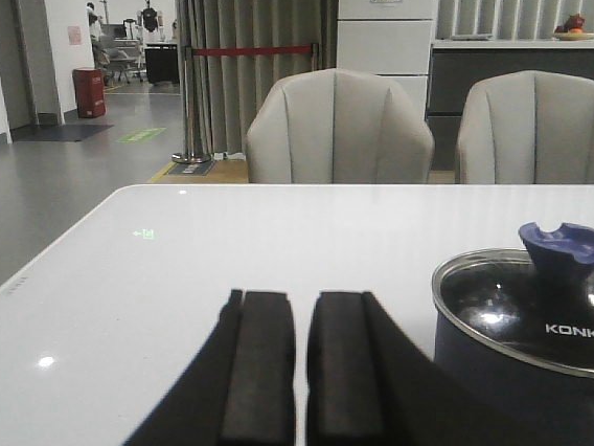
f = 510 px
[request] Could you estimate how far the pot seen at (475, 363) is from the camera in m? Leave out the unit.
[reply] 0.325
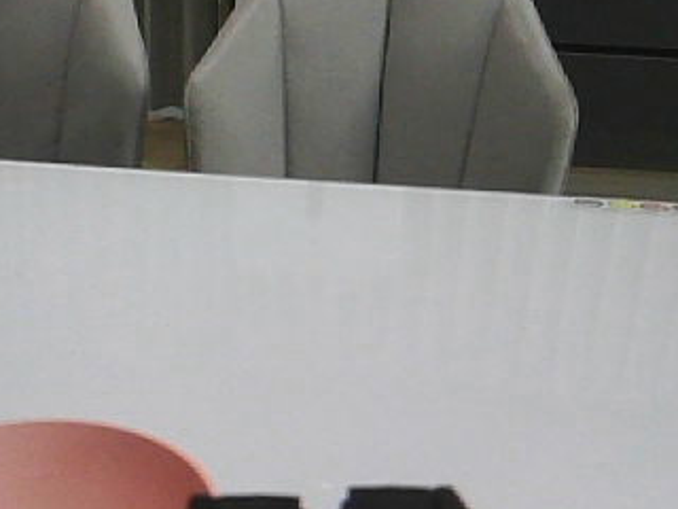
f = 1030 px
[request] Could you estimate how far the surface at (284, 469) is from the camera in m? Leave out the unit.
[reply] 0.476
